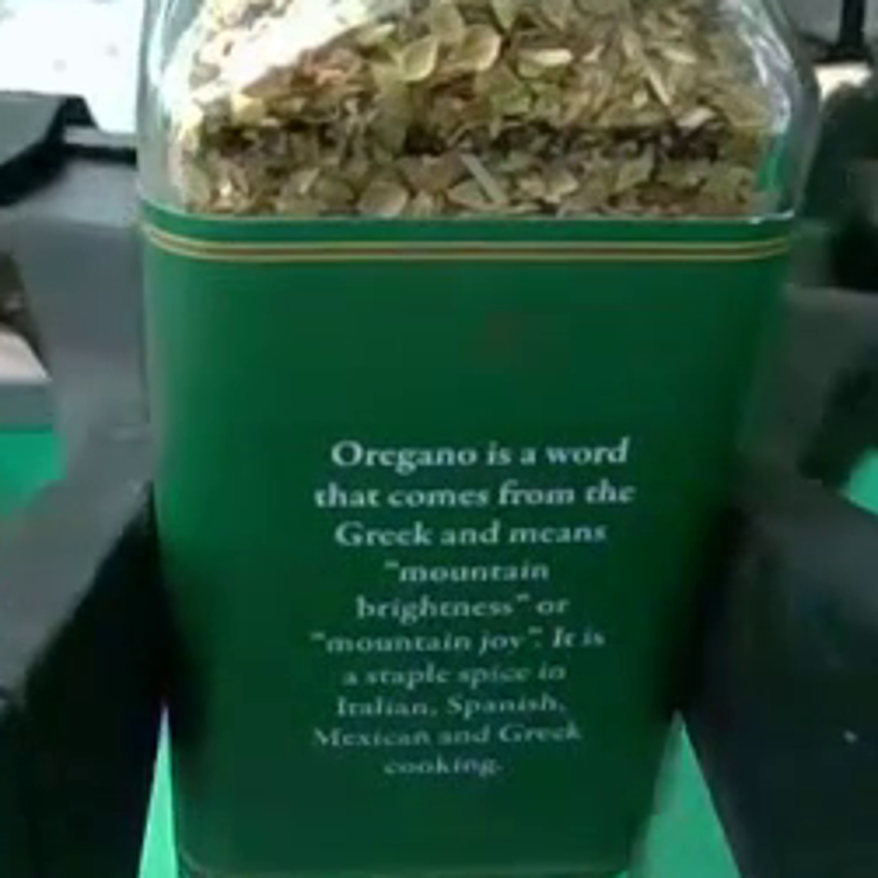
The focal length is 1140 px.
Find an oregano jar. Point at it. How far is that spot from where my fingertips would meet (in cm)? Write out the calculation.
Where the fingertips would meet: pixel (405, 479), depth ~ 11.0 cm
Oregano jar: pixel (473, 271), depth ~ 7.3 cm
Ahead = object depth - fingertip depth = 7.3 - 11.0 = -3.7 cm
Right of the fingertips ~ 0.1 cm
Down from the fingertips ~ -2.0 cm
Distance = sqrt(ahead**2 + right**2 + down**2) = sqrt((-3.7)**2 + 0.1**2 + (-2.0)**2) = 4.2 cm
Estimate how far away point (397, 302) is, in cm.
7.4
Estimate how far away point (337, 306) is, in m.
0.074
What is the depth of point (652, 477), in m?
0.080
